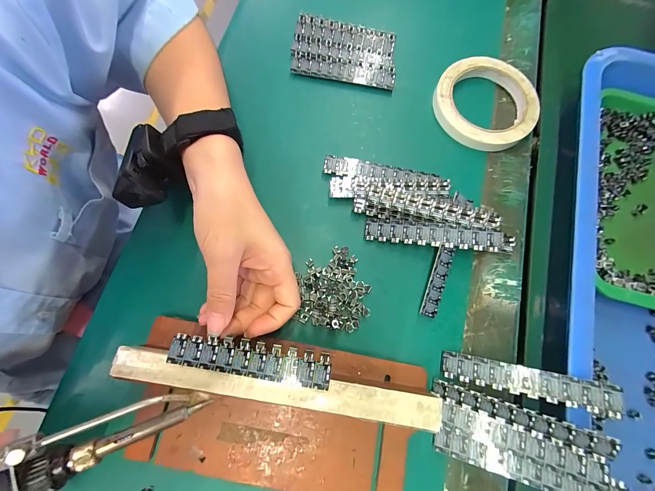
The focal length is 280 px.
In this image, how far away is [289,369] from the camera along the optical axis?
18.9cm

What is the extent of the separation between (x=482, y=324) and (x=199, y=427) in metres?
0.240

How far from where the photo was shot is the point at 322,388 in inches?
7.33

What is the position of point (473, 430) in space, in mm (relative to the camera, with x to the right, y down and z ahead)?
(105, 133, 203)

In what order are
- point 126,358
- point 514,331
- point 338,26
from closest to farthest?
1. point 126,358
2. point 514,331
3. point 338,26

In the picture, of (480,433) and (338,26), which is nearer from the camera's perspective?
(480,433)

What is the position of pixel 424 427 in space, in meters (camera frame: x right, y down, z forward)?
(0.063, 0.118, 0.183)

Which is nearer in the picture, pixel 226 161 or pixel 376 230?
pixel 226 161

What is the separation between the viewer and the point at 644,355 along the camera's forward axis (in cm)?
23.7

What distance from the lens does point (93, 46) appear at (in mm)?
200

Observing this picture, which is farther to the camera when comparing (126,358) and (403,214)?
(403,214)

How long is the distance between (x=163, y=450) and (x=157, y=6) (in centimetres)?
33.3

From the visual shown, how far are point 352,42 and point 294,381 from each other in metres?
0.329

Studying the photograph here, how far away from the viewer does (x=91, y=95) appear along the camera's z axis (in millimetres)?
225

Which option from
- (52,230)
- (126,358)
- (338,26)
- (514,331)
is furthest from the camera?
(338,26)

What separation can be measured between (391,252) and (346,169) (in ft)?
0.294

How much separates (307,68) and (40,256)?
0.930 feet

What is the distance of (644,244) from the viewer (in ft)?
0.848

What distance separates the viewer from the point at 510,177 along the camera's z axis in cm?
27.8

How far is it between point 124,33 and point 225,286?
0.210m

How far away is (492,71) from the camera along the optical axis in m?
0.300

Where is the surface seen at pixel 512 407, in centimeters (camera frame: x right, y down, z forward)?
(12.9, 11.3, 19.7)

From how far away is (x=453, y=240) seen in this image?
23.4cm
